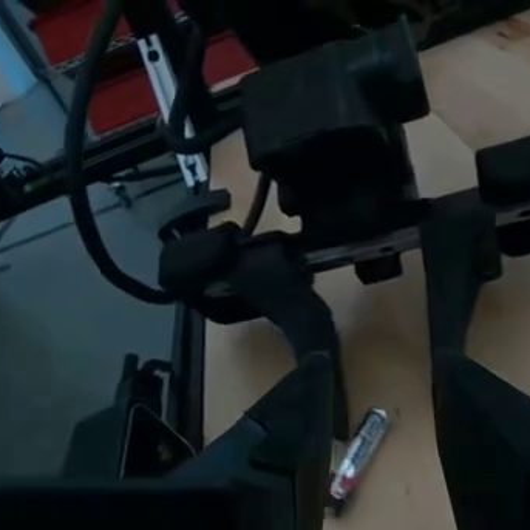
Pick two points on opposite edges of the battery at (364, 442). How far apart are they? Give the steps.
Real size ≈ 4.1 cm
Edge pixels: (331, 504), (383, 409)
Apparent size = √((383 - 331)² + (504 - 409)²) = 108 px
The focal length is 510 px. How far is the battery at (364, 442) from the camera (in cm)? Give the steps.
Distance = focal length · real size / apparent size = 510 · 4.1 / 108 = 19.4 cm
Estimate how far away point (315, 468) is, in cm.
7.4
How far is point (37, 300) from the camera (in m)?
2.008
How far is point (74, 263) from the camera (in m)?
2.149
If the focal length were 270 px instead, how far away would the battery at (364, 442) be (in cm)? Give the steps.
Distance = focal length · real size / apparent size = 270 · 4.1 / 108 = 10.2 cm
